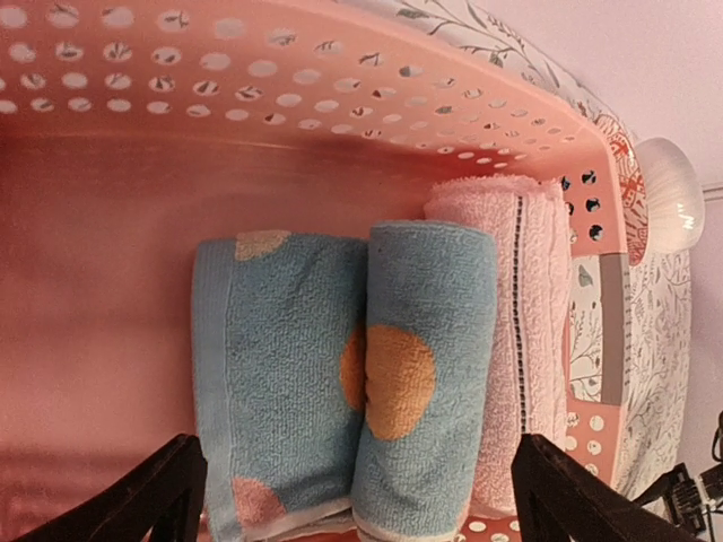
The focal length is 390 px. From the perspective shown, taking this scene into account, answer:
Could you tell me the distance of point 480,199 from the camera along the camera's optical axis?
163mm

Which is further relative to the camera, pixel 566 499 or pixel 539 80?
pixel 539 80

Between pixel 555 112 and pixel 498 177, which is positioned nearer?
pixel 555 112

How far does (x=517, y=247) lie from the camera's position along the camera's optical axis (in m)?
0.16

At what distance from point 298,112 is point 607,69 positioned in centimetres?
36.2

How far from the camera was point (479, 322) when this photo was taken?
0.447 feet

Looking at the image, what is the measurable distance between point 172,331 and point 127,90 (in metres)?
0.09

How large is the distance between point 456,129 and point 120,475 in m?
0.20

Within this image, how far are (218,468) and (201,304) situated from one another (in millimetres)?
58

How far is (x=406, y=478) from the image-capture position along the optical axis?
0.12 meters

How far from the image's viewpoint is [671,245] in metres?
0.28

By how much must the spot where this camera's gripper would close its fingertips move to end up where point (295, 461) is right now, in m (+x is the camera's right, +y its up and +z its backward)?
(-0.023, -0.021, -0.035)

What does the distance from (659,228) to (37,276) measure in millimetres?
431

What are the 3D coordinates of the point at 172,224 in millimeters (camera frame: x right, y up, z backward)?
(-72, 16, -137)

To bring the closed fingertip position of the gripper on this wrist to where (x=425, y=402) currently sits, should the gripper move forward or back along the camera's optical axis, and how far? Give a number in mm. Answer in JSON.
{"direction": "forward", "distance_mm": 35}

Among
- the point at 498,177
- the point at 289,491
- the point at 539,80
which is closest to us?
the point at 289,491

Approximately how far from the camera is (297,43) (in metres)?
0.10

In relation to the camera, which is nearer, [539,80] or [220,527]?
[220,527]

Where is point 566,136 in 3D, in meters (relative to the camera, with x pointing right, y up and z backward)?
(0.103, 0.064, -0.164)

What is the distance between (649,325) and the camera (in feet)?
1.29

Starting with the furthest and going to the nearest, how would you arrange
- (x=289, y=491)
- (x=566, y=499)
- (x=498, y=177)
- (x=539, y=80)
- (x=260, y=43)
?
(x=539, y=80), (x=498, y=177), (x=289, y=491), (x=260, y=43), (x=566, y=499)

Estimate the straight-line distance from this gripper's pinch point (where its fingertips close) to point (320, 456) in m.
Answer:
0.05

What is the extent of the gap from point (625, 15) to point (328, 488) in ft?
1.31

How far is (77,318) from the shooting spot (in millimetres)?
115

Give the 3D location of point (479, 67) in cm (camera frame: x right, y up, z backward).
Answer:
(4.2, 6.8, -11.5)

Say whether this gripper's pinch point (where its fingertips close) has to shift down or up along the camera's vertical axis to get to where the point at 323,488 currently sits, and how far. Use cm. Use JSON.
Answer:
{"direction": "down", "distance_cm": 3.7}

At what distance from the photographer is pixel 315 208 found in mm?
169
